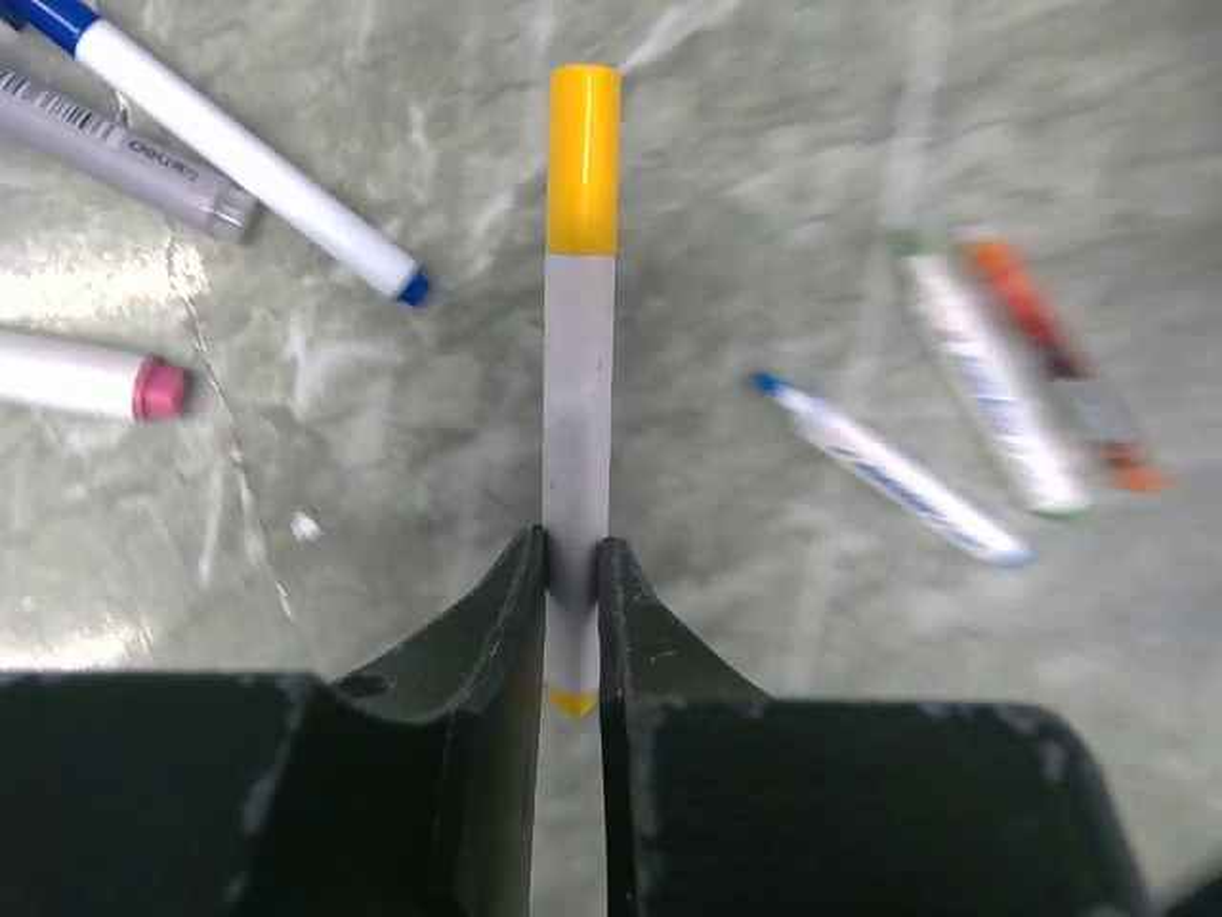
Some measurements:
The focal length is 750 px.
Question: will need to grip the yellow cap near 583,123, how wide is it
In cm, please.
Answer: Just about 1.2 cm.

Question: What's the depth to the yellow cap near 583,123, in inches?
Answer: 4.8 in.

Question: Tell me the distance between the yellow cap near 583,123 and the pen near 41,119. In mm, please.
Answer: Straight line: 93 mm.

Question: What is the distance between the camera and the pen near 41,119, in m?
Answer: Maybe 0.127 m.

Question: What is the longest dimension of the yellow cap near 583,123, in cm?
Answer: Maybe 2.9 cm.

